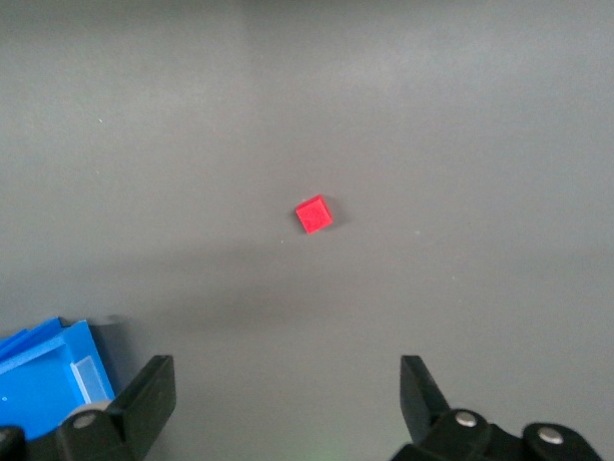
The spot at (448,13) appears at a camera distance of 474 millimeters.
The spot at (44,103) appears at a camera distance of 518 millimeters.
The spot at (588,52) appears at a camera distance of 479 millimeters.
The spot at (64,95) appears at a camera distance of 514 millimeters.
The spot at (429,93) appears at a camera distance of 498 millimeters.
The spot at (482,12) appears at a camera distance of 472 millimeters.
